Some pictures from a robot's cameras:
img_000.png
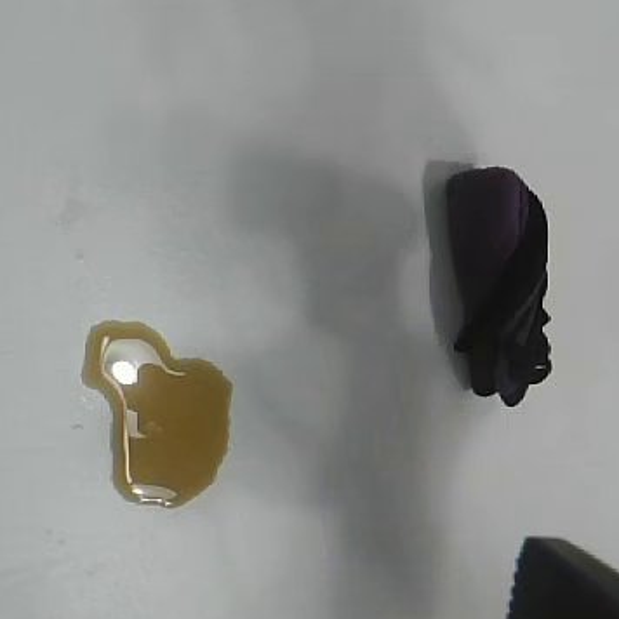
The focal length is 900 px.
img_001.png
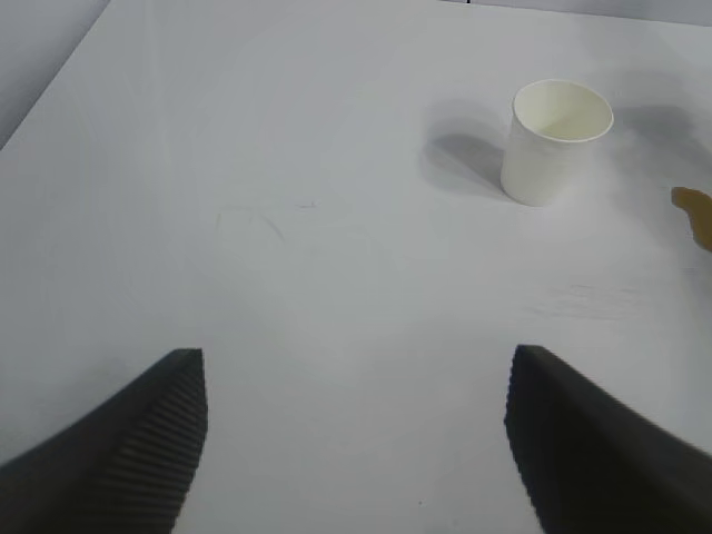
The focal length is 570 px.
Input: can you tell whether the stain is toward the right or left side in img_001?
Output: right
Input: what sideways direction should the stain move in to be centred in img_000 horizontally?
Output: right
